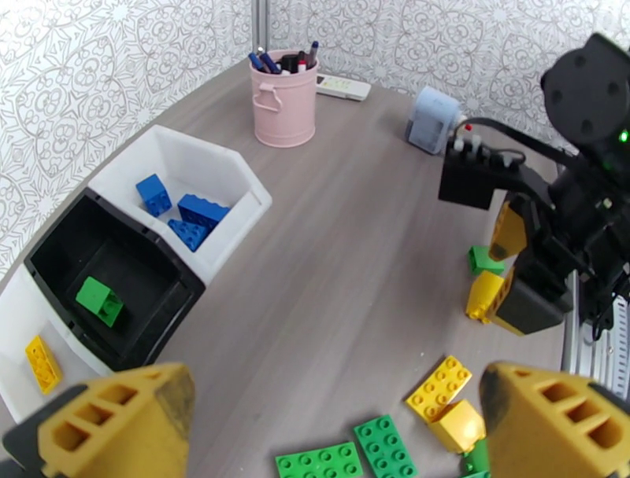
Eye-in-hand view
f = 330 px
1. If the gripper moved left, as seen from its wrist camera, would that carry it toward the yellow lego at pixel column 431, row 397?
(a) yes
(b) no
(b) no
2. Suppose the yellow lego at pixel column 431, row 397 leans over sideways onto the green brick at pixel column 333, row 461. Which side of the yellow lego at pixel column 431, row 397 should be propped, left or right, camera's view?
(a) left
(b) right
(a) left
